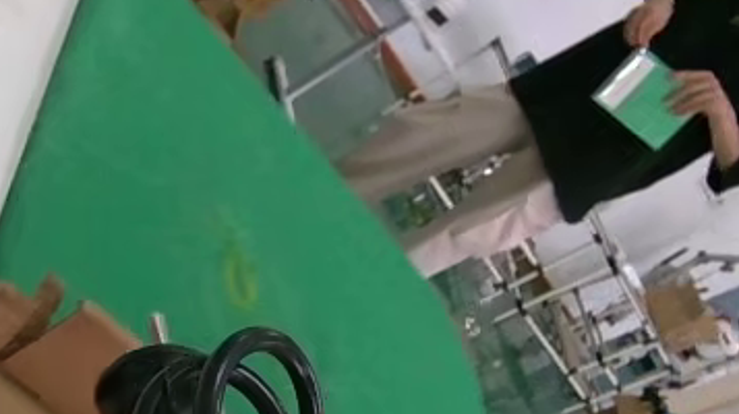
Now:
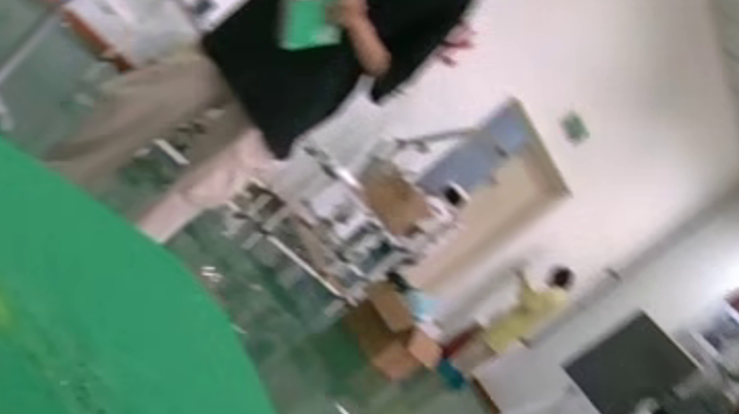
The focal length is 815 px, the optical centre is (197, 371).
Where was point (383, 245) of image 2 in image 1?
[649, 359]
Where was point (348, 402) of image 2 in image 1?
out of view
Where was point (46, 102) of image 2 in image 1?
[337, 125]
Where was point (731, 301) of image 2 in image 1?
out of view
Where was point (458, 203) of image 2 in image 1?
out of view
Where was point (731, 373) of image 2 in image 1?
out of view
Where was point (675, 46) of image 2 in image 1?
out of view
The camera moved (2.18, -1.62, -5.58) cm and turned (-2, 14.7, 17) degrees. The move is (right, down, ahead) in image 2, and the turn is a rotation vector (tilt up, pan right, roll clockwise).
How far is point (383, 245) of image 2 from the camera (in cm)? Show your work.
Same point in image 1: (649, 359)
Lens distortion: small
Without the rotation = (649, 359) rotated by (2, -14.7, -17) degrees = (384, 243)
Disparity in y = 243 - 245 = -2 px, too small to triangulate
Depth by eye ≈ 543.7 cm
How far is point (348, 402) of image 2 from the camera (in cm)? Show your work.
Same point in image 1: out of view, so can't triangulate
Depth by eye ≈ 416.3 cm
